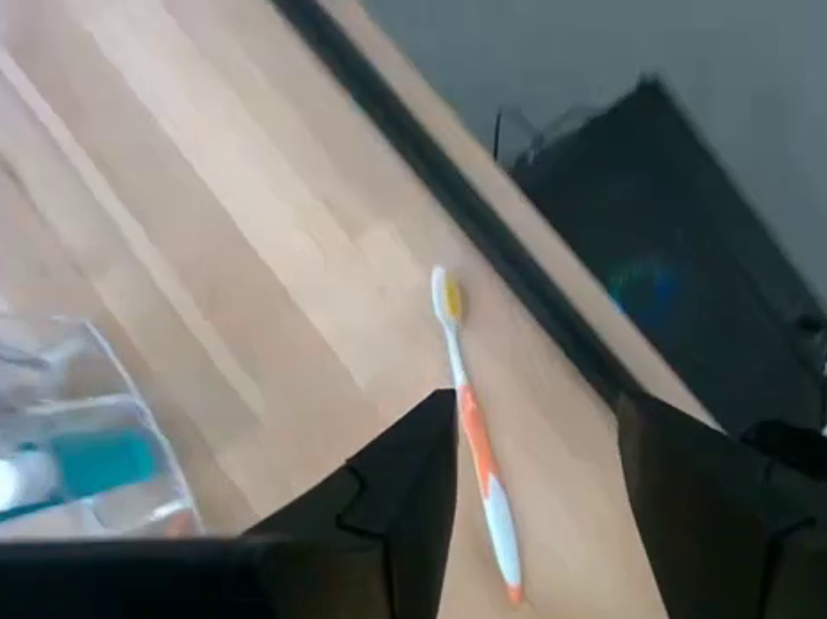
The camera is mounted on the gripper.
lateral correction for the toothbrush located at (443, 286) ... left
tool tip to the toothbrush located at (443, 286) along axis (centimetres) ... 21.5
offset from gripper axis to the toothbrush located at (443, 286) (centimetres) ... left by 3.7, down by 4.3
